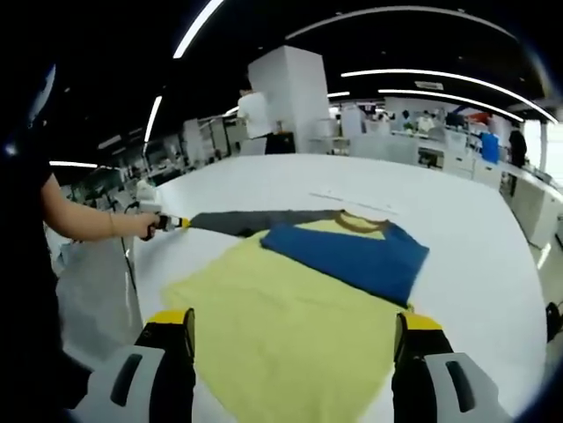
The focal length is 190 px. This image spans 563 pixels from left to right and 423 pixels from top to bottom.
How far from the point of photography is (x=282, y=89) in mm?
2493

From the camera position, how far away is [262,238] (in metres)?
0.387

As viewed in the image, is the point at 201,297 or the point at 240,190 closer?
the point at 201,297

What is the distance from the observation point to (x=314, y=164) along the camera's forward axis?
936 millimetres

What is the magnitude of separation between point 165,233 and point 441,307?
0.716 m

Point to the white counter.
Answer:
[457,220]

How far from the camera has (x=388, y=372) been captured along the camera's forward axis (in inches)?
5.33

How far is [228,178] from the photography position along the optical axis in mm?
990

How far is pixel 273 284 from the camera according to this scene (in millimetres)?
285

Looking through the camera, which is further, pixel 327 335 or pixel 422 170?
pixel 422 170

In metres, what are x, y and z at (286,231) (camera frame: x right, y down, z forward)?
(-0.009, 0.012, 0.399)

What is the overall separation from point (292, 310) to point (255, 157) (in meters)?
1.448

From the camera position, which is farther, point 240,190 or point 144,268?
point 240,190

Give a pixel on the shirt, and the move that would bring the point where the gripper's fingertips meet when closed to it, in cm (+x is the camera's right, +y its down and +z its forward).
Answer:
[299,308], offset (0.1, 5.8, 11.0)

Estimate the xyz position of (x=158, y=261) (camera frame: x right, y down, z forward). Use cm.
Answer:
(-34.2, 9.2, 39.2)

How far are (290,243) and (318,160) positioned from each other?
30.13 inches

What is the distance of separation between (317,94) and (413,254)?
135.36 inches

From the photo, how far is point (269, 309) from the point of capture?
9.60 inches

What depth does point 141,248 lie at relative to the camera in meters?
0.466
